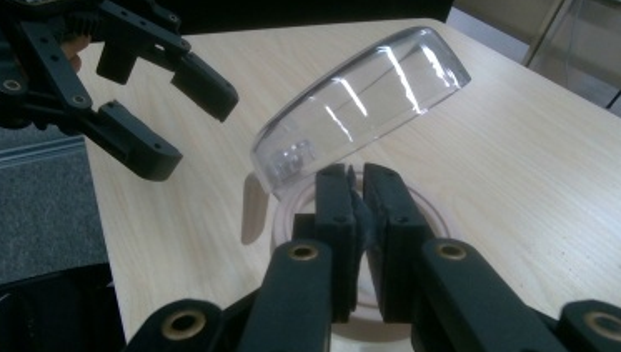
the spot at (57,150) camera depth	48.3 in
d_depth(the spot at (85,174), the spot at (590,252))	34.8 in
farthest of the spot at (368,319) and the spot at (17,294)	the spot at (17,294)
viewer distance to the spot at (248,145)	13.1 in
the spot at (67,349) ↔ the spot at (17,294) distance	3.7 in
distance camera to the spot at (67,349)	11.3 in
